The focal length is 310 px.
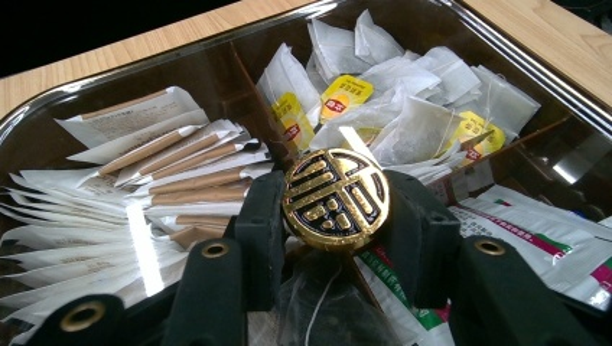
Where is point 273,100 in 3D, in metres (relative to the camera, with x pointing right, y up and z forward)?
(-0.018, 0.040, 0.175)

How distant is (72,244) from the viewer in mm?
124

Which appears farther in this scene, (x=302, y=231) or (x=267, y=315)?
(x=267, y=315)

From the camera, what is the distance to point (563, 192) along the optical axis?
6.16 inches

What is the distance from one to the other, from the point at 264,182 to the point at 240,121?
0.099 meters

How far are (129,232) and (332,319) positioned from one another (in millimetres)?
85

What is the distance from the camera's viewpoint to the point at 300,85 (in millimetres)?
167

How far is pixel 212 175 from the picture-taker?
148 mm

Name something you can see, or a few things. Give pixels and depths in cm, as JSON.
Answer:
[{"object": "tea bags", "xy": [410, 108], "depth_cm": 14.7}, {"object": "round gold-patterned disc", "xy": [337, 199], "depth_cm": 8.8}, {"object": "compartment tray", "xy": [44, 108], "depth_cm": 15.3}]

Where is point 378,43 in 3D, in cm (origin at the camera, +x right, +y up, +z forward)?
(4.5, 7.9, 19.3)

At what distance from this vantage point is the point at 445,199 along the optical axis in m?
0.151

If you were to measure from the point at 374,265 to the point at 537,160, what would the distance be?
4.33 inches

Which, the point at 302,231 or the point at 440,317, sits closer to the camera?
the point at 302,231

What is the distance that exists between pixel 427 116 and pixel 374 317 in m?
0.095

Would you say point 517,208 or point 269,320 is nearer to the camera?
point 269,320

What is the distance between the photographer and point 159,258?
117 millimetres

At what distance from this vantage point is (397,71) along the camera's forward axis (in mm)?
167

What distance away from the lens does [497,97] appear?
0.161 meters
